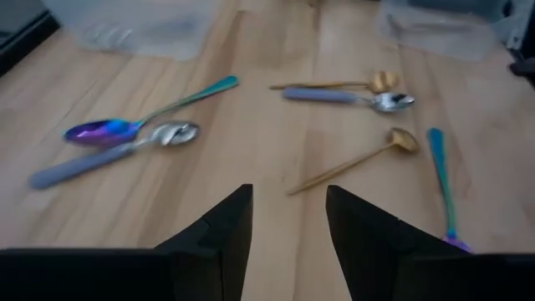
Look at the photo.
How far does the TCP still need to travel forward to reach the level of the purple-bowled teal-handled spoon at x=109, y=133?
16.8 cm
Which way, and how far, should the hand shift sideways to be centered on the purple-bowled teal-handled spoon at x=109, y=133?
17.4 cm to the left
